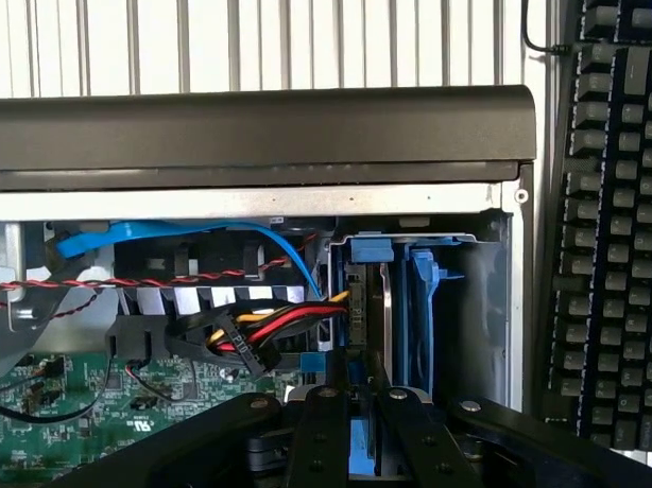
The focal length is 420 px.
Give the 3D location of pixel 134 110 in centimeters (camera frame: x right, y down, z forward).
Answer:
(-7.2, -5.0, 15.5)

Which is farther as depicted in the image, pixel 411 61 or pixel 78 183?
pixel 411 61

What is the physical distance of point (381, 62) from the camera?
32.7 cm

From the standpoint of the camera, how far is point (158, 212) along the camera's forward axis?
0.156 metres

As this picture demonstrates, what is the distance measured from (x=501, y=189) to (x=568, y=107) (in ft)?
0.669

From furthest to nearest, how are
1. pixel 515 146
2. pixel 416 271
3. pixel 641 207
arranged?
pixel 641 207
pixel 416 271
pixel 515 146

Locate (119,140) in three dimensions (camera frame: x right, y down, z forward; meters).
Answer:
(-0.077, -0.038, 0.154)

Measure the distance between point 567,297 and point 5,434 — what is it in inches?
17.20

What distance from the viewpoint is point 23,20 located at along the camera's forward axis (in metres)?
0.326

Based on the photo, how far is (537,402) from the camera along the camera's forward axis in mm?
313

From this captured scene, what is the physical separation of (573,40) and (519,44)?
0.119ft

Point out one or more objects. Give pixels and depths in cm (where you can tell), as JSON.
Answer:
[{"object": "blue data cable", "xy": [157, 230]}, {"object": "disk", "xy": [370, 309], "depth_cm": 17.5}, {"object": "keyboard", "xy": [618, 201], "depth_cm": 28.8}]

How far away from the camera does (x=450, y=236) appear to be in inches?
6.65

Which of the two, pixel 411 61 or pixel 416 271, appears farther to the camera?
pixel 411 61

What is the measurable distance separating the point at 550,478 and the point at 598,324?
258mm

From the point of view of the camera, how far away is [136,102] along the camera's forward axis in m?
0.157

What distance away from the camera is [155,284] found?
0.186 m

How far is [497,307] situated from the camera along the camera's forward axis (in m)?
0.179
